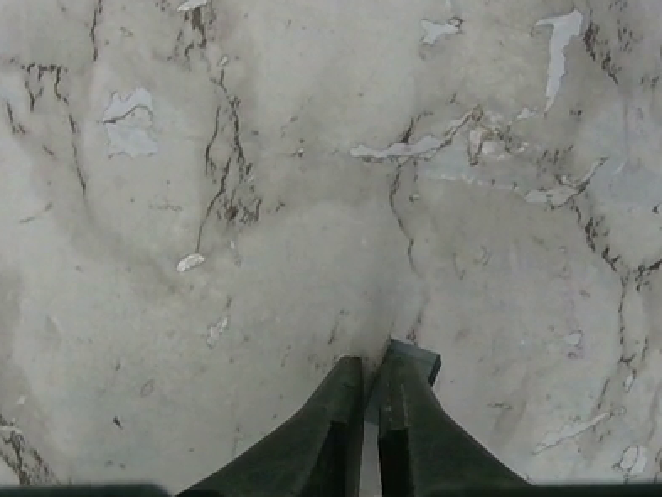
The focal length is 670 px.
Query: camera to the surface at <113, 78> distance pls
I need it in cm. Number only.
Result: 14.7
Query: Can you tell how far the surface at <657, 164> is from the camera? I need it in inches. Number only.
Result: 5.5
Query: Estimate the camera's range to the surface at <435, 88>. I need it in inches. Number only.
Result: 5.6
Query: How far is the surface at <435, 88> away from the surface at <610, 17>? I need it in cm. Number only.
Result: 4.0
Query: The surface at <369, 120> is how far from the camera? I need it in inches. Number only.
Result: 5.7
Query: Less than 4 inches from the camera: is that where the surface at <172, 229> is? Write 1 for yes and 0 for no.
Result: 0
